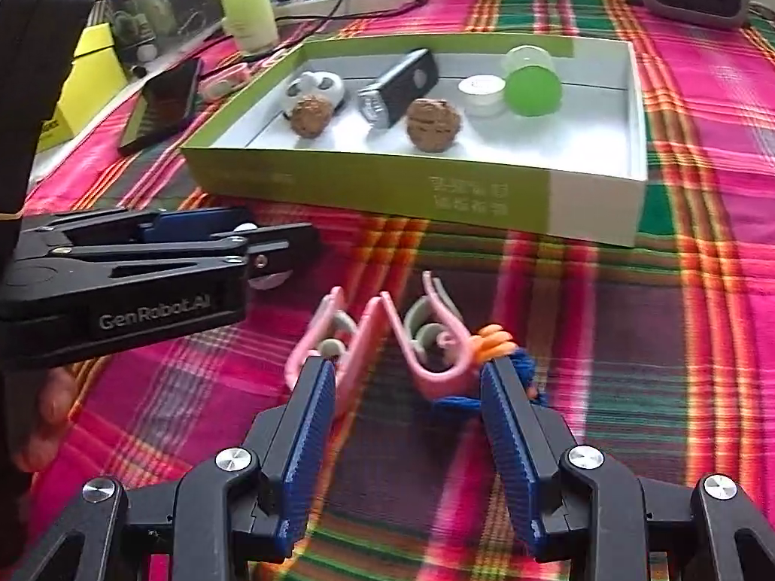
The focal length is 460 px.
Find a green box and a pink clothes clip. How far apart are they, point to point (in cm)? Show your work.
Green box: pixel (567, 175), depth ≈ 16.6 cm
Pink clothes clip: pixel (434, 321), depth ≈ 16.1 cm
Offset in the image plane ≈ 7.4 cm
Depth offset = 16.6 − 16.1 = 0.5 cm
Straight-line distance = √(offset in the image plane² + depth offset²) = √(7.4² + 0.5²) = 7.4 cm
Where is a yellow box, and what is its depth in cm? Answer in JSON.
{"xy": [95, 80], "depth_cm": 46.8}
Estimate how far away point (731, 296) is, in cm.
15.1
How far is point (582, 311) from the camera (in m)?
0.164
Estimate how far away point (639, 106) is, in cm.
19.0
